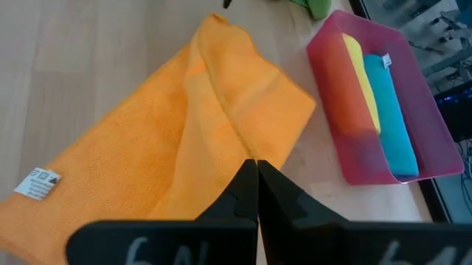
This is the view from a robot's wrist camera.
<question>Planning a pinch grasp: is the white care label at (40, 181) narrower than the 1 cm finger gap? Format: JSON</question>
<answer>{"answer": false}</answer>
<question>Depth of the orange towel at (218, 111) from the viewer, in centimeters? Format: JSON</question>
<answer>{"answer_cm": 21.9}</answer>
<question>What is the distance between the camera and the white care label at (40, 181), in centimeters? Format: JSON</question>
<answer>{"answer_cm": 18.2}</answer>
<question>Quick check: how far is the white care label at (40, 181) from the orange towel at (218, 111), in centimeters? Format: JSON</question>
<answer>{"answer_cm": 15.2}</answer>
